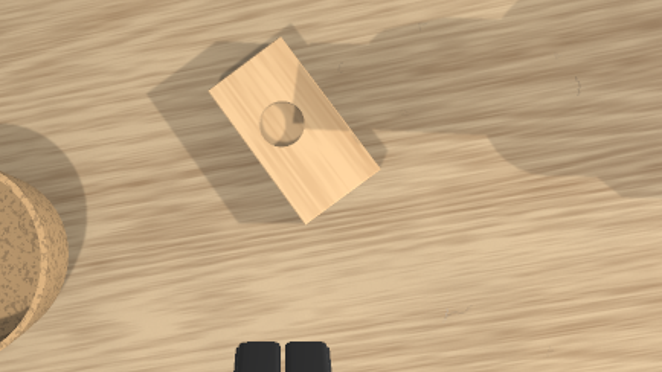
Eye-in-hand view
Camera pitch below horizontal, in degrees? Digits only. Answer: 88
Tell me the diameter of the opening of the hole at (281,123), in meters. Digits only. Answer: 0.02
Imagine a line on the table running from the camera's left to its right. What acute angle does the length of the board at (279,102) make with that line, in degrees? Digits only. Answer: 54
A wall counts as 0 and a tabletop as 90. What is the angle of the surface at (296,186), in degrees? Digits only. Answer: 90
